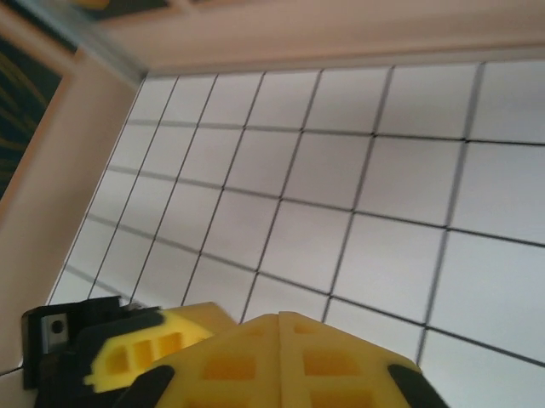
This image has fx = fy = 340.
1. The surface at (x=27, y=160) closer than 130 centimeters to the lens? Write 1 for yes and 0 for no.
1
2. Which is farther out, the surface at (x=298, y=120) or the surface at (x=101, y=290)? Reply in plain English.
The surface at (x=101, y=290) is more distant.
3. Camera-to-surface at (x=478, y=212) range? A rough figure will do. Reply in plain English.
33 centimeters or so.
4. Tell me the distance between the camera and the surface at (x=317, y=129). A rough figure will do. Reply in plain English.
Approximately 45 centimeters.
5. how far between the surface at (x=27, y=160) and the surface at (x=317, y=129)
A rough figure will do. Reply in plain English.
52 centimeters
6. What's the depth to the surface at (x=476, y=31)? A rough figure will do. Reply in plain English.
Looks like 38 centimeters.
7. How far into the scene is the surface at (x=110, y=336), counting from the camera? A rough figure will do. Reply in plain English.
About 14 centimeters.
